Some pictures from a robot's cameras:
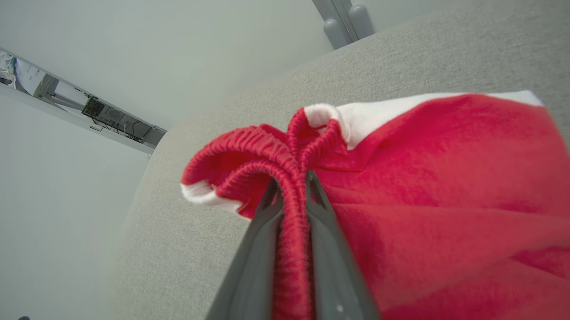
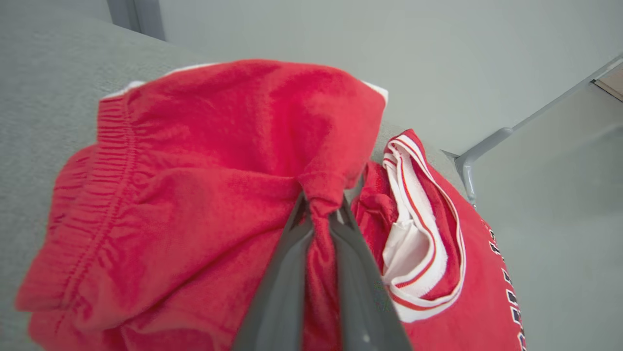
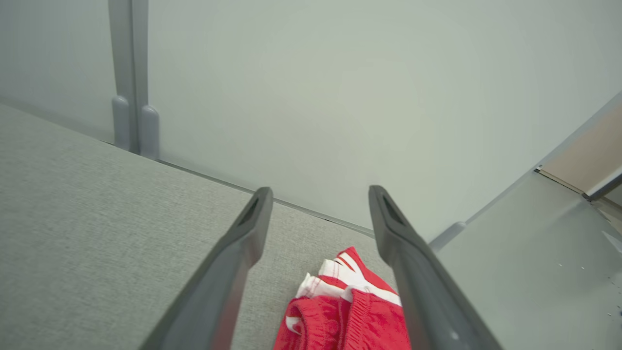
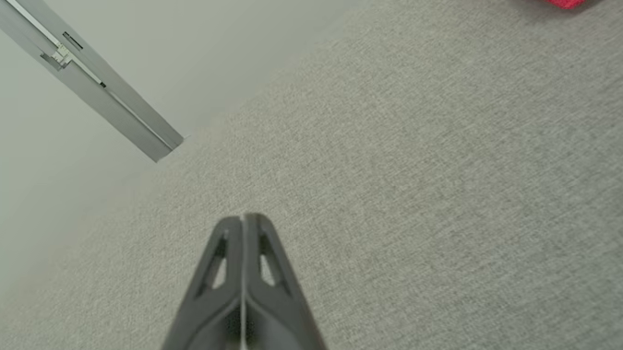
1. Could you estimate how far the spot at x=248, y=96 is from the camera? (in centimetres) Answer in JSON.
{"estimate_cm": 43.7}
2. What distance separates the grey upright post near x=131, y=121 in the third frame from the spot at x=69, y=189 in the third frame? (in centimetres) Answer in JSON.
{"estimate_cm": 42.5}
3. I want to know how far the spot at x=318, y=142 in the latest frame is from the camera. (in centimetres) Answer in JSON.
{"estimate_cm": 29.8}
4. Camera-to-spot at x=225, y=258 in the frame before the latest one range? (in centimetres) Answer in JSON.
{"estimate_cm": 7.3}
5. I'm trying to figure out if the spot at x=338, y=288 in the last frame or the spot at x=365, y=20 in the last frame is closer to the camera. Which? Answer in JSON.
{"estimate": "spot at x=338, y=288 in the last frame"}
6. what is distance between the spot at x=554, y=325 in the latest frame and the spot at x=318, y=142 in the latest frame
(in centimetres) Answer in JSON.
{"estimate_cm": 16.9}
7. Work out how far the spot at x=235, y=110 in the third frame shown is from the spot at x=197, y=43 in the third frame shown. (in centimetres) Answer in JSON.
{"estimate_cm": 15.1}
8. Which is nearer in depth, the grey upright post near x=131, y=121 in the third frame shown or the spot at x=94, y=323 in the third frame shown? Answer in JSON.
{"estimate": "spot at x=94, y=323 in the third frame shown"}
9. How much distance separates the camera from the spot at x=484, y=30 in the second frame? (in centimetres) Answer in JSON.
{"estimate_cm": 47.2}
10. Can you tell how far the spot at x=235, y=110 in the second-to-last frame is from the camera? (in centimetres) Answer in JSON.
{"estimate_cm": 55.8}
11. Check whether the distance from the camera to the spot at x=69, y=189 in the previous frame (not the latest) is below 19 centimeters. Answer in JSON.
{"estimate": false}
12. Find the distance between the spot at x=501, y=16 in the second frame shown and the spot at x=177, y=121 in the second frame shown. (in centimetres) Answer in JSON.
{"estimate_cm": 60.8}
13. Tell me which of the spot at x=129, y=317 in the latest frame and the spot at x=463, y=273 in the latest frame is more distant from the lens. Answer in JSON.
{"estimate": "spot at x=129, y=317 in the latest frame"}
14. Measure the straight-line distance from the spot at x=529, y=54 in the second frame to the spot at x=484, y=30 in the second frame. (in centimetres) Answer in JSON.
{"estimate_cm": 13.4}
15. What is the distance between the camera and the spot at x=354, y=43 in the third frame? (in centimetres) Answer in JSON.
{"estimate_cm": 46.5}
